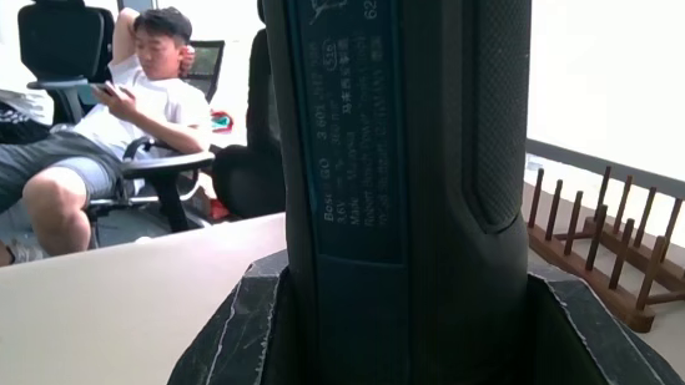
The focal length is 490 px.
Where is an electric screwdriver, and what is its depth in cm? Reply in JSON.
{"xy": [398, 14], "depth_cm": 5.7}
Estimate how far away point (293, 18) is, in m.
0.061
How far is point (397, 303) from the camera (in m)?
0.067
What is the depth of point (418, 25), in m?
0.057
